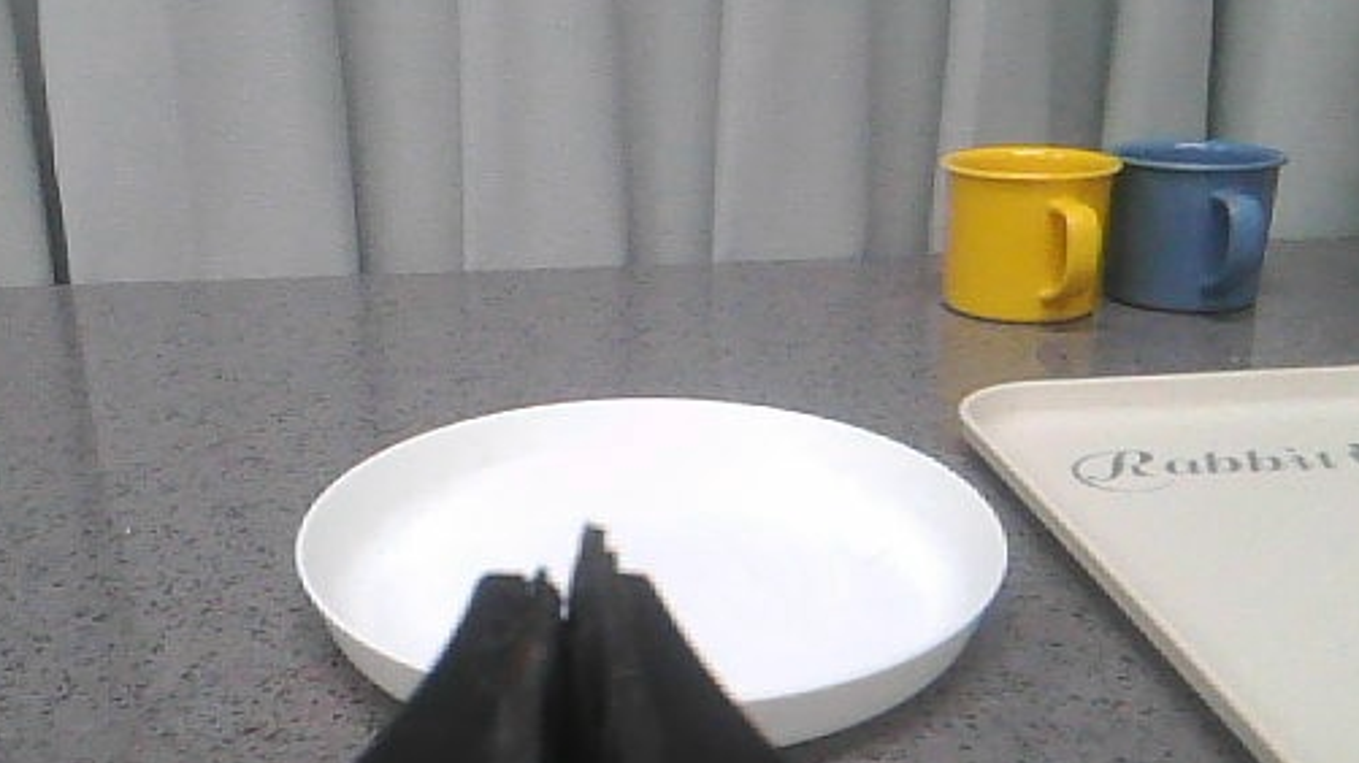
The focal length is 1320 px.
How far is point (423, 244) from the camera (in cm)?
72.4
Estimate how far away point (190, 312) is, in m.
0.657
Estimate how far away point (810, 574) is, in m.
0.365
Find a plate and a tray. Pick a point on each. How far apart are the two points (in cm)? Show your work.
Plate: at (824, 561), depth ≈ 37.2 cm
Tray: at (1252, 507), depth ≈ 39.2 cm
Gap in the image plane ≈ 12.9 cm
Depth gap = 39.2 − 37.2 = 2.0 cm
Total distance = √(gap in the image plane² + depth gap²) = √(12.9² + 2.0²) = 13.1 cm
